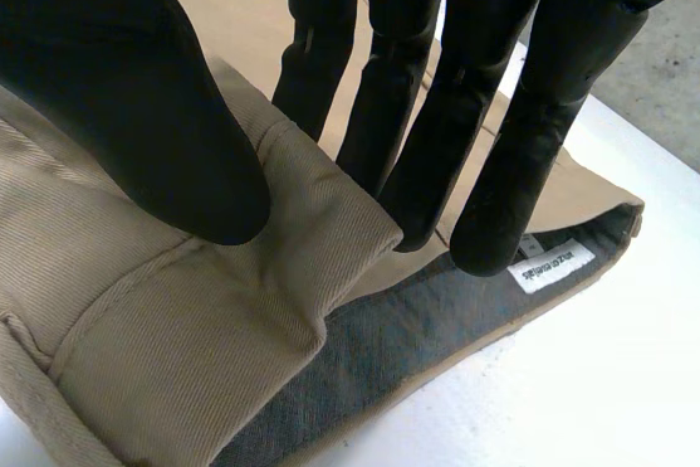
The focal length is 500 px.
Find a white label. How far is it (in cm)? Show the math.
Pixel: (552, 267)
Endpoints: (546, 252), (559, 279)
Size in pixels = √((559 − 546)² + (279 − 252)²) = 30 px
Actual size ≈ 1.6 cm
Distance from the camera = focal length × actual size ÷ size in pixels = 500 × 1.6 ÷ 30 = 26.7 cm
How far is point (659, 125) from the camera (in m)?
0.606
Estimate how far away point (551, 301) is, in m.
0.234
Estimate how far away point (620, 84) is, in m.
0.616
